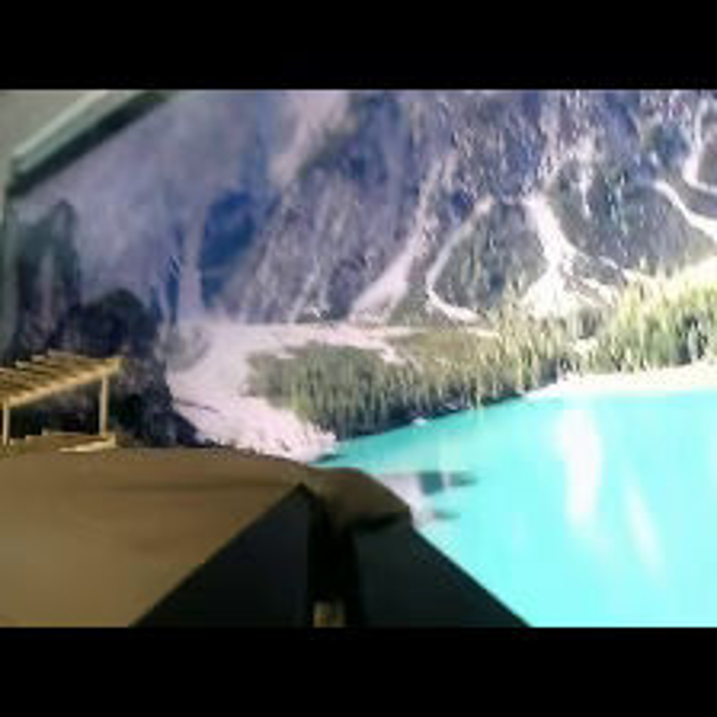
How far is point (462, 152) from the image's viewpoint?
700 mm

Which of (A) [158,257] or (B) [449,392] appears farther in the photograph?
(A) [158,257]

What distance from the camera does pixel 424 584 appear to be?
0.111m

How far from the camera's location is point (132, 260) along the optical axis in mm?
1004

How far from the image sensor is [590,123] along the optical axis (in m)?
0.626

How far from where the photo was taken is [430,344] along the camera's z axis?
0.677 meters

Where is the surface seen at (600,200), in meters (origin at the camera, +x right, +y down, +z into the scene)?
(0.238, -0.163, 0.605)

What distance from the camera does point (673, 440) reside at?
1.745ft

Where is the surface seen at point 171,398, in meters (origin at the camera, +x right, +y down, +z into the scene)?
(-0.169, 0.000, 0.889)

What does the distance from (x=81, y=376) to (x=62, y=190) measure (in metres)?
0.346

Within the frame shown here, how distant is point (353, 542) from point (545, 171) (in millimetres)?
589

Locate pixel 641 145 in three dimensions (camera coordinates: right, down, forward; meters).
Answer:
(0.267, -0.204, 0.594)

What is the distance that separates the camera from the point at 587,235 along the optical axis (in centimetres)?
60.5

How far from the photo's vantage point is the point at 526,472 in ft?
1.948

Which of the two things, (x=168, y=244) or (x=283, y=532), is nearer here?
(x=283, y=532)

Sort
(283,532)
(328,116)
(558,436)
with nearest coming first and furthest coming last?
1. (283,532)
2. (558,436)
3. (328,116)

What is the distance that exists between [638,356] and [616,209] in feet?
0.415

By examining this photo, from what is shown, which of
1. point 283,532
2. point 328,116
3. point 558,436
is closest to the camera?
point 283,532

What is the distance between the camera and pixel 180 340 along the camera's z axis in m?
0.902

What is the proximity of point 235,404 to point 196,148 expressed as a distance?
0.377m

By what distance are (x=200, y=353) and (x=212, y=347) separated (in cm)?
2.2

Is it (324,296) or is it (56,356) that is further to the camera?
(56,356)

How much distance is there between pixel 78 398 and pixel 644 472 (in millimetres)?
735
